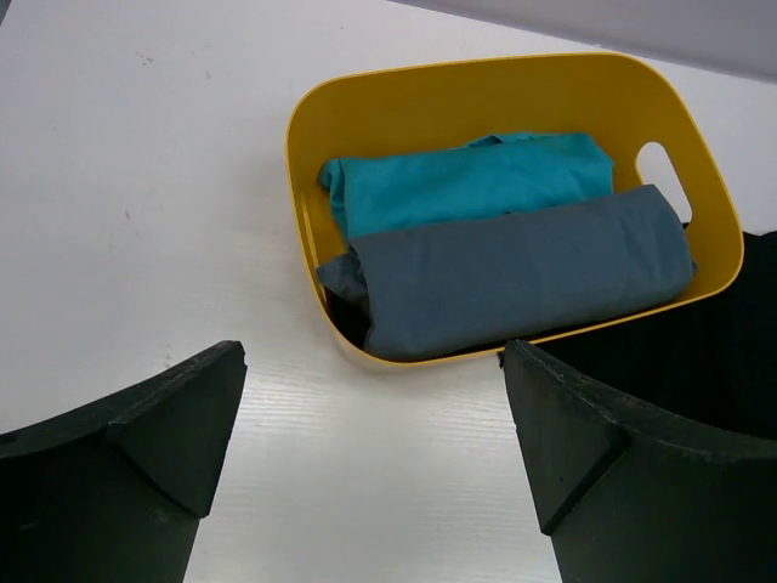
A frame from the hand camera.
**Is the horizontal gap from the black cloth @ column 699, row 361 to the right edge bigger than half the image width?**
No.

**As a diptych made by cutting this image in two, which panel shows the part of the black cloth @ column 699, row 361, right or left?**
Right.

